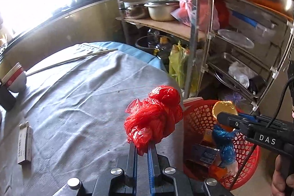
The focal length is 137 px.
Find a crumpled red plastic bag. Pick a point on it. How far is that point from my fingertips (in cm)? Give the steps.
Where the fingertips would meet: pixel (140, 145), depth ≈ 13.1 cm
Crumpled red plastic bag: pixel (153, 115), depth ≈ 12.8 cm
Forward = object depth - fingertip depth = 12.8 - 13.1 = -0.3 cm
Right of the fingertips ≈ 1.3 cm
Down from the fingertips ≈ -3.0 cm
Straight-line distance = √(forward² + right² + down²) = √((-0.3)² + 1.3² + (-3.0)²) = 3.3 cm
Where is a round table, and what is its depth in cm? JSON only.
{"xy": [87, 99], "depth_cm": 33.0}
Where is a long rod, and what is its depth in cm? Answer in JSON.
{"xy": [96, 53], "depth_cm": 47.2}
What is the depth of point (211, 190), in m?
0.060
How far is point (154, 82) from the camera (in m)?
0.324
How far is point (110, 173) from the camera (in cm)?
7.8
